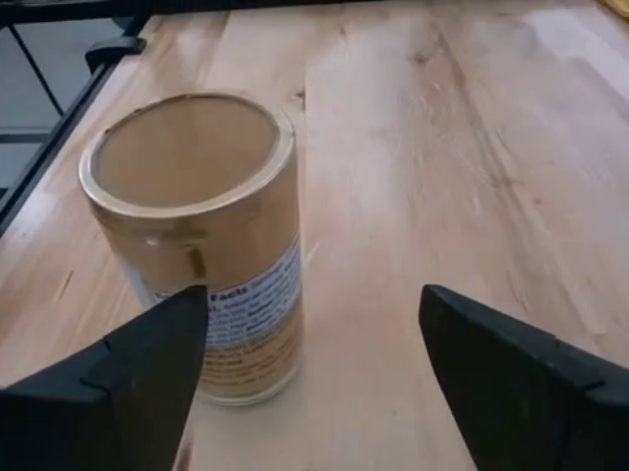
<question>Which is closer to where the photo was taken from, the point at (201, 130) or the point at (355, 246)?</question>
<answer>point at (201, 130)</answer>
<question>Which is closer to where the photo was taken from, the point at (513, 338) or the point at (509, 292)?</question>
<answer>point at (513, 338)</answer>
<question>Which is closer to where the photo was taken from, the point at (262, 144) or the point at (74, 234)?</question>
<answer>point at (262, 144)</answer>
<question>From the camera, how far is the point at (596, 293), in m?</question>
<answer>0.21</answer>
<question>Could you work out the distance between the point at (509, 292) and the point at (74, 234), in m?</question>
<answer>0.24</answer>
